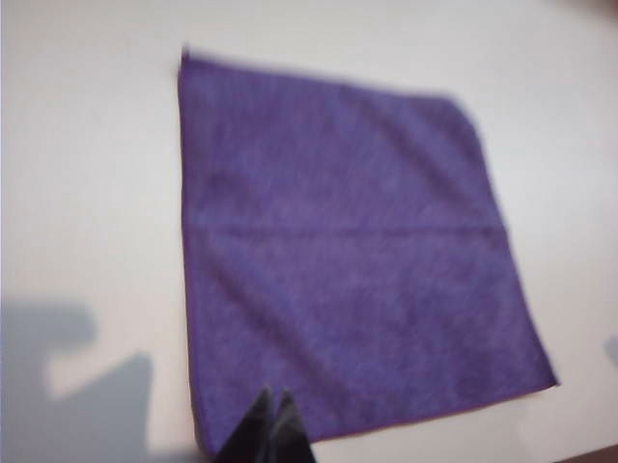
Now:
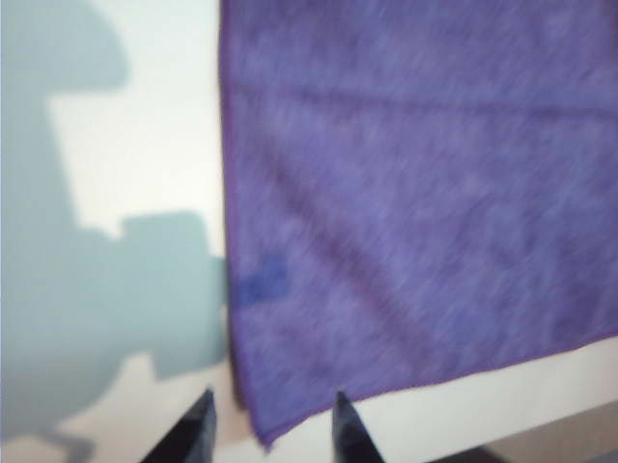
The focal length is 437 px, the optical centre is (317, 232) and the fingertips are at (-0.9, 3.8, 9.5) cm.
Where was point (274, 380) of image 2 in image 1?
[225, 420]
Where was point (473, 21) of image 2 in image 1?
[333, 186]
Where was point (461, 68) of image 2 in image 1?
[330, 211]
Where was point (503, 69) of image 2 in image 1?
[360, 210]
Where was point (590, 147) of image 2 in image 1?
[440, 251]
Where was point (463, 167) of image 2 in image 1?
[347, 268]
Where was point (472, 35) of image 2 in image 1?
[334, 193]
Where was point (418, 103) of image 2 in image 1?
[306, 231]
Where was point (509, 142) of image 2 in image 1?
[375, 251]
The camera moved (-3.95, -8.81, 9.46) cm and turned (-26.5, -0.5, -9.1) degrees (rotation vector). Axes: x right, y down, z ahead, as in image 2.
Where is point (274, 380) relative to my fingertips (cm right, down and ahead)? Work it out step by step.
In image 1: (225, 420)
Lens distortion: small
Corrected for the turn = (225, 420) rotated by (26.5, 0.5, 9.1) degrees = (225, 193)
Parallax in y = 193 − 380 = -187 px
Pixels from centre = 193 − 232 = -39 px
Depth = (focal length × move down − pixels from centre × move ahead) ÷ parallax = (437 × (-8.81) − (-39) × 9.46) ÷ (-187) = (-3849.97 − (-368.94)) ÷ (-187) = -3481.03 ÷ (-187) = 18.6 cm
Right of the camera = (x − centre x) × depth ÷ focal length = (274 − 317) × 18.6 ÷ 437 = -1.8 cm
Down from the camera = (y − centre y) × depth ÷ focal length = (380 − 232) × 18.6 ÷ 437 = 6.3 cm
Offset = (right, down, depth) − fingertips = (-1.8, 6.3, 18.6) − (-0.9, 3.8, 9.5) = (-0.9, 2.5, 9.1) cm
If I closed now, would that point be between the fingertips? no
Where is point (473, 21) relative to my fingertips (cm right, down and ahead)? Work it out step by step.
In image 1: (333, 186)
Lens distortion: small
Corrected for the turn = (333, 186) rotated by (26.5, 0.5, 9.1) degrees = (367, -41)
Parallax in x = 367 − 473 = -106 px
Pixels from centre = 367 − 317 = 50 px
Depth = (focal length × move right − pixels from centre × move ahead) ÷ parallax = (437 × (-3.95) − 50 × 9.46) ÷ (-106) = (-1726.15 − 473) ÷ (-106) = -2199.15 ÷ (-106) = 20.7 cm
Right of the camera = (x − centre x) × depth ÷ focal length = (473 − 317) × 20.7 ÷ 437 = 7.4 cm
Down from the camera = (y − centre y) × depth ÷ focal length = (21 − 232) × 20.7 ÷ 437 = -10.0 cm
Offset = (right, down, depth) − fingertips = (7.4, -10.0, 20.7) − (-0.9, 3.8, 9.5) = (8.3, -13.8, 11.2) cm
If I closed now, would that point be between the fingertips? no
